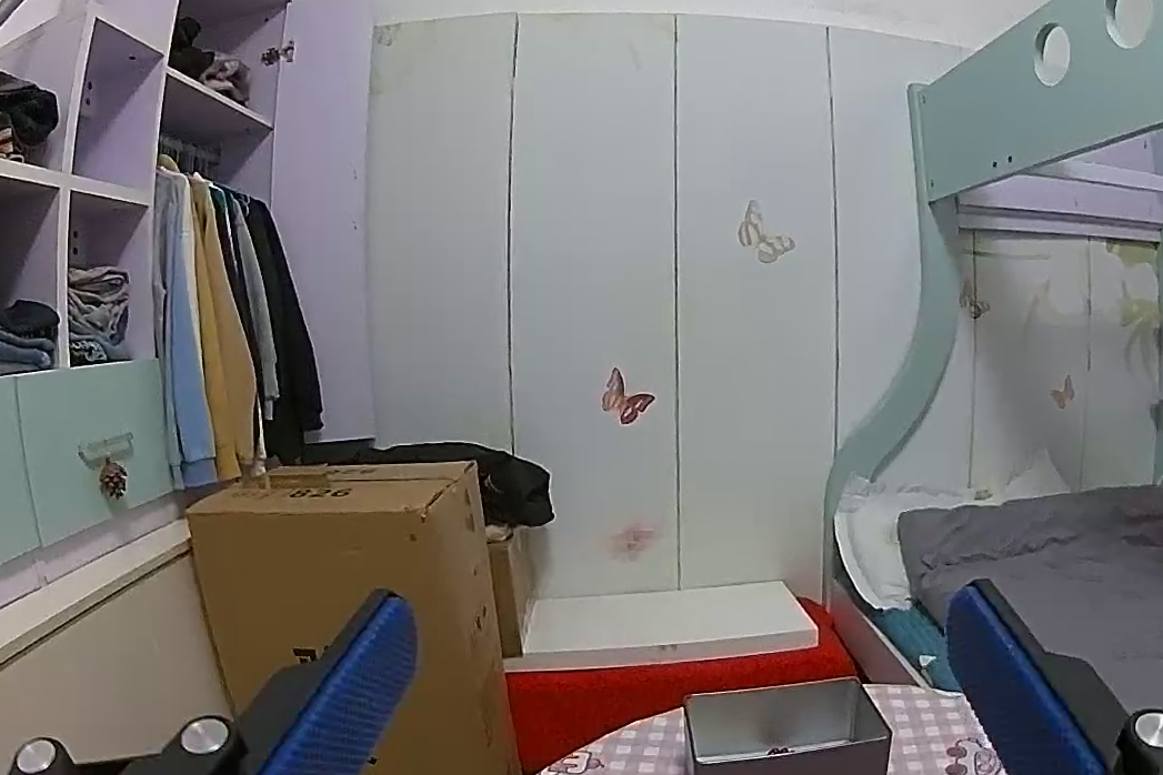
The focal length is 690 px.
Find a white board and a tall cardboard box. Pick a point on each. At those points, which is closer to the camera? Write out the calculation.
White board: pixel (754, 101), depth ≈ 158.7 cm
Tall cardboard box: pixel (291, 553), depth ≈ 87.0 cm
Comparison: 87.0 < 158.7
Answer: tall cardboard box
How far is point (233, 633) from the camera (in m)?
0.877
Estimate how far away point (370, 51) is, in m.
1.425
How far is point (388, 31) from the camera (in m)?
1.463
